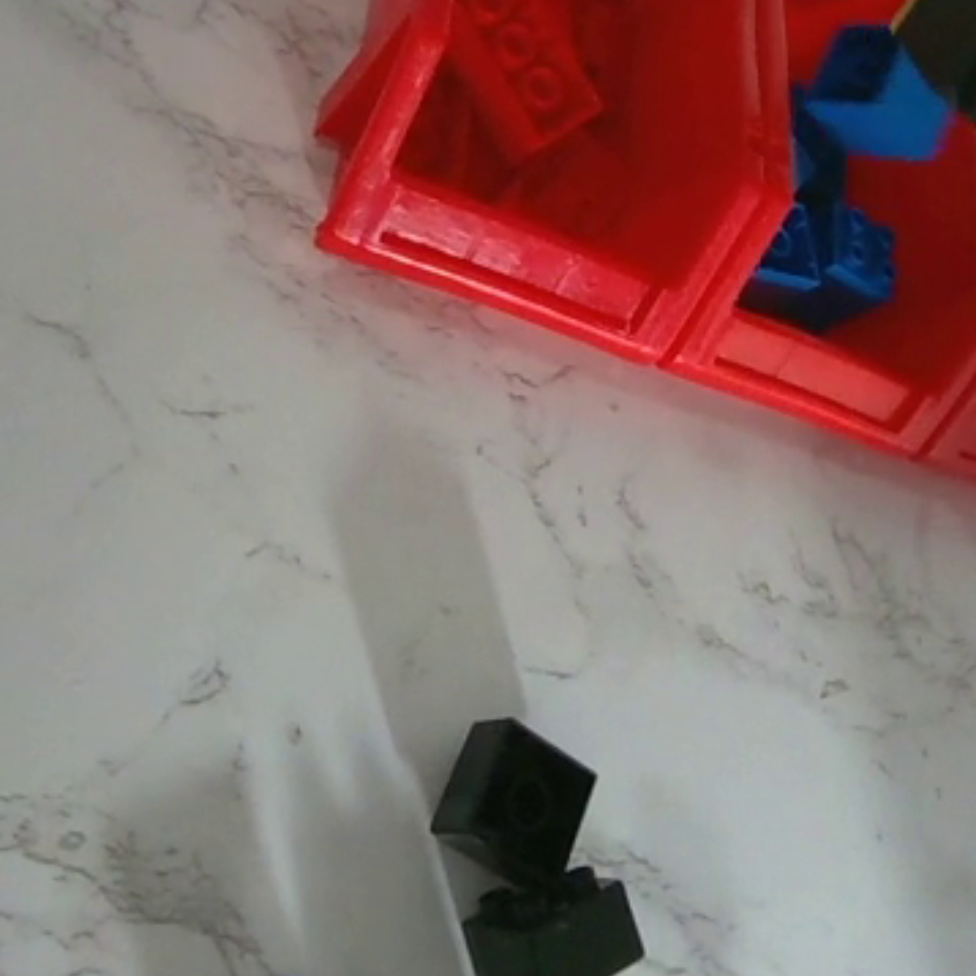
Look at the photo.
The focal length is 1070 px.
Which way should the end effector shift to line up with the blue lego at (873, 102), left or right?
right

I want to know how far the blue lego at (873, 102) is from the camera. Roughly is fine. Write numbers in words.
fifteen inches

